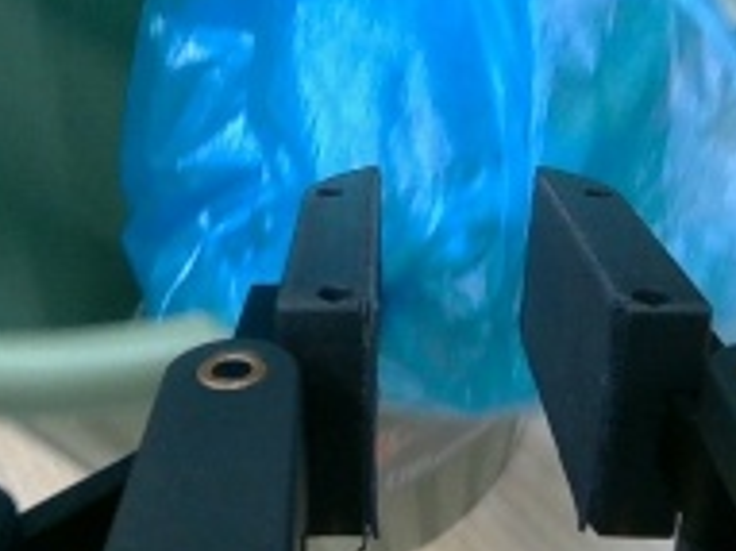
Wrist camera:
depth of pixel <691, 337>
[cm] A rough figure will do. ~7cm
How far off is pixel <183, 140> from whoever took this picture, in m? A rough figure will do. ~0.16m
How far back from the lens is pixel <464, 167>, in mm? ~123mm
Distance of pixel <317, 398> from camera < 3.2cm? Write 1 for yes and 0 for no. 0
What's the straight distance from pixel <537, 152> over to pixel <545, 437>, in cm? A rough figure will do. ~20cm
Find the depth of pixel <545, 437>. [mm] ~305mm
